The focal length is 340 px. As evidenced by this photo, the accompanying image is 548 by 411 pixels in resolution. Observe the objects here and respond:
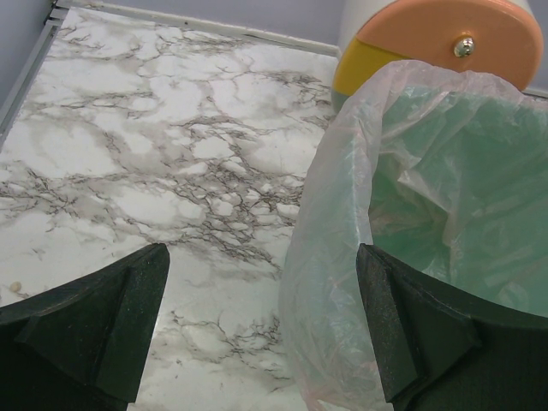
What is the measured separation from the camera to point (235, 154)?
491mm

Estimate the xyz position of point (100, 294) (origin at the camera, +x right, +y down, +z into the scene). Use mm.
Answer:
(-48, 23, 92)

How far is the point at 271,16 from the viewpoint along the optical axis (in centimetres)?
60.2

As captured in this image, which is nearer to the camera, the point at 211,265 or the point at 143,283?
the point at 143,283

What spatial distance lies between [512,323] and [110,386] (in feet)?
0.340

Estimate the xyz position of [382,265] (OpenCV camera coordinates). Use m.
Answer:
(0.036, 0.019, 0.115)

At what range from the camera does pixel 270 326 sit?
0.394m

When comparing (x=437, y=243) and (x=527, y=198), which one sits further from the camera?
(x=437, y=243)

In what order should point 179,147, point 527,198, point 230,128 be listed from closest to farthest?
point 527,198 → point 179,147 → point 230,128

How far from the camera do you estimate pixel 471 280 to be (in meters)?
0.344

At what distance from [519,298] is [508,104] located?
0.168 m

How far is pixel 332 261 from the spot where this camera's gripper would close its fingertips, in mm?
48

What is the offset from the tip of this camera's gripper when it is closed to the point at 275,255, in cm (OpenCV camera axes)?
(0.5, 4.0, 28.5)

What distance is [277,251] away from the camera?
1.436ft

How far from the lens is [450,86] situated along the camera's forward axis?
0.238 meters

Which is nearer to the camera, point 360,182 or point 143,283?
point 143,283

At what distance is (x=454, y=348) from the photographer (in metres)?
0.069

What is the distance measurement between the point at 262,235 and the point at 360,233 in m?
0.276

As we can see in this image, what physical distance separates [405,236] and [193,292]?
0.260 meters

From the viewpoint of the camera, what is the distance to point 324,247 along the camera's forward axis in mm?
187

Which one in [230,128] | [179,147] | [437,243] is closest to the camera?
[437,243]

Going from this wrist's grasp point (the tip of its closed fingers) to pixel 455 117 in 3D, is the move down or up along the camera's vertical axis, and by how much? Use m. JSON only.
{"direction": "up", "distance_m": 0.089}

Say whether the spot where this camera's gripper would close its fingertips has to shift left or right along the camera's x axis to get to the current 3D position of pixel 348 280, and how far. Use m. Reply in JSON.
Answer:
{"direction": "right", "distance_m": 0.043}

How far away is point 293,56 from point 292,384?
530mm

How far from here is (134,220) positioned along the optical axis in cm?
41.8

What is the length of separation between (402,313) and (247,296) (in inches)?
12.78

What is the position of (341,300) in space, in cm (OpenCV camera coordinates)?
(3.2, 4.5, 16.6)
